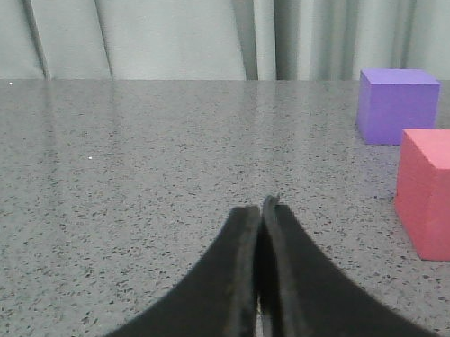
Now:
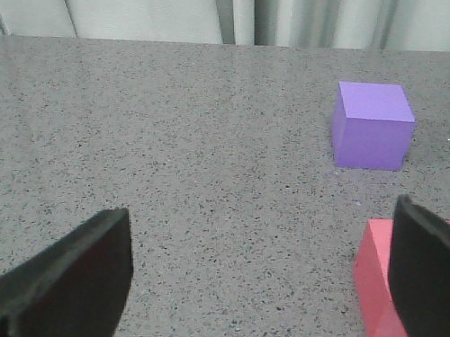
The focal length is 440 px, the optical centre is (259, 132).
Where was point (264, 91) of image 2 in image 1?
[288, 103]
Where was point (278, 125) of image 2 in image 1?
[304, 121]
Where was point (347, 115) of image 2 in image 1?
[372, 82]
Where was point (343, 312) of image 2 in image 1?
[387, 235]
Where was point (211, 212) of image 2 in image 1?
[240, 172]
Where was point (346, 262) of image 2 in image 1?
[386, 202]
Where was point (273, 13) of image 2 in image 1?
[293, 53]
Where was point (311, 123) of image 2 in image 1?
[337, 120]
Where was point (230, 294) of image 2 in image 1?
hidden
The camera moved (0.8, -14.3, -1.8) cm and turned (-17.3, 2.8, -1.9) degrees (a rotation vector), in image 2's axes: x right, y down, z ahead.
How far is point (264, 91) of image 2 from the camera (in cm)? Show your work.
Match in image 1: (288, 103)
Lens distortion: small
Without the rotation = (288, 103) rotated by (17.3, -2.8, 1.9) degrees = (271, -37)
Parallax in y = -37 - 91 = -128 px
Pixels from centre = -37 - 132 = -169 px
Depth = (focal length * move down - pixels from centre * move ahead) / parallax = (440 * (-14.3) - (-169) * (-1.8)) / (-128) = (-6292 - 304.2) / (-128) = -6596.2 / (-128) = 51.5 cm
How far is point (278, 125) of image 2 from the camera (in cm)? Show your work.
Match in image 1: (304, 121)
Lens distortion: small
Without the rotation = (304, 121) rotated by (17.3, -2.8, 1.9) degrees = (287, -16)
Parallax in y = -16 - 125 = -141 px
Pixels from centre = -16 - 132 = -148 px
Depth = (focal length * move down - pixels from centre * move ahead) / parallax = (440 * (-14.3) - (-148) * (-1.8)) / (-141) = (-6292 - 266.4) / (-141) = -6558.4 / (-141) = 46.5 cm
